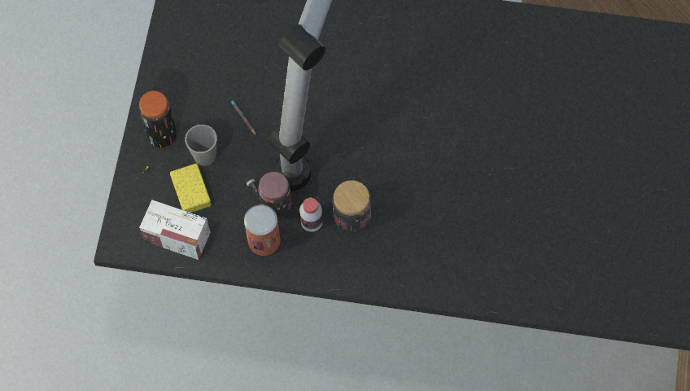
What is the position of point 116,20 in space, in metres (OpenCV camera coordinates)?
(-0.659, -0.504, 4.289)

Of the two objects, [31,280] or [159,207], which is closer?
[159,207]

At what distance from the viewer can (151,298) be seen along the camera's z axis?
3.951m

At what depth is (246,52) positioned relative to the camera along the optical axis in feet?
10.628

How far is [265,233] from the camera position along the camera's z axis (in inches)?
115.82

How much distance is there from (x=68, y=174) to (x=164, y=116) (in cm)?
114.2

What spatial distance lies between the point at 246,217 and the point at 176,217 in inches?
5.94

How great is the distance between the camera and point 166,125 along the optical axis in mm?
3063

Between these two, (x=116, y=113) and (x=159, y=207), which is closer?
(x=159, y=207)

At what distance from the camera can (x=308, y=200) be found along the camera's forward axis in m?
2.998

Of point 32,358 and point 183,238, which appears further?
point 32,358

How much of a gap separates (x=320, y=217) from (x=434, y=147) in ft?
1.004

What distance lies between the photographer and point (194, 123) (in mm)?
3173

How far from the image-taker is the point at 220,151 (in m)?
3.146

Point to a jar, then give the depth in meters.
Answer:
(158, 119), 3.027 meters

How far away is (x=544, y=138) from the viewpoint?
3.149 m

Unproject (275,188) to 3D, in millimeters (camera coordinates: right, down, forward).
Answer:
(-141, -14, 3003)

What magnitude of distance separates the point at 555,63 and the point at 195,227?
0.864m
